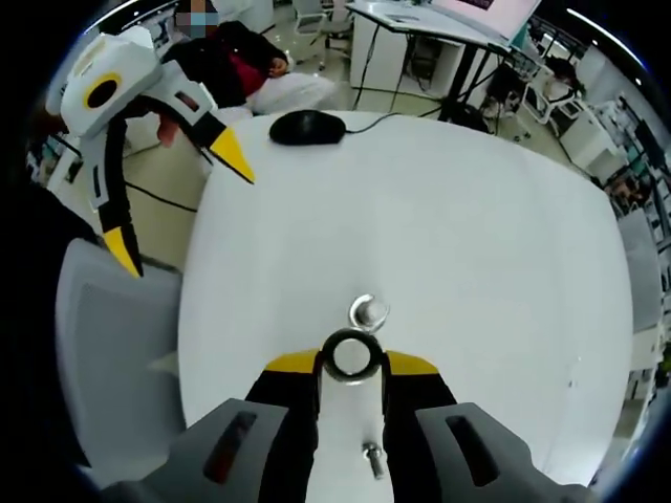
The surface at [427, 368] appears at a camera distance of 3 in.
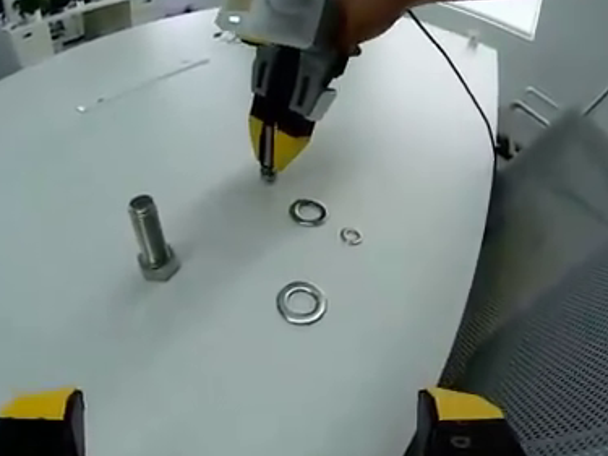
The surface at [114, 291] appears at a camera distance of 9 in.
